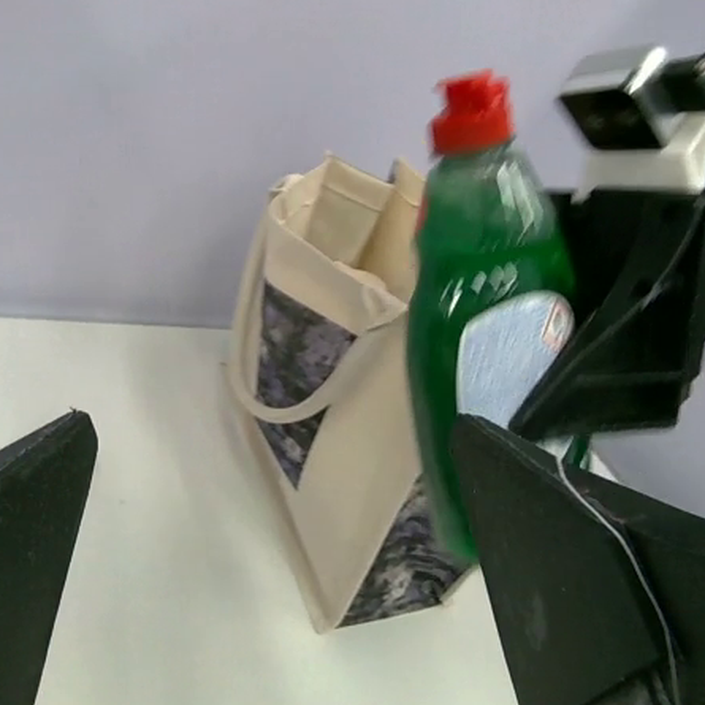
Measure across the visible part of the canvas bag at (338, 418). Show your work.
Physical span ≈ 41.9 cm
Edge pixels: (313, 170), (359, 621)
Span in pixels = sqrt((359 - 313)^2 + (621 - 170)^2) = 453 px
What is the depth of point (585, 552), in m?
0.087
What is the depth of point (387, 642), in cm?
56.4
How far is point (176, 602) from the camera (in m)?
0.528
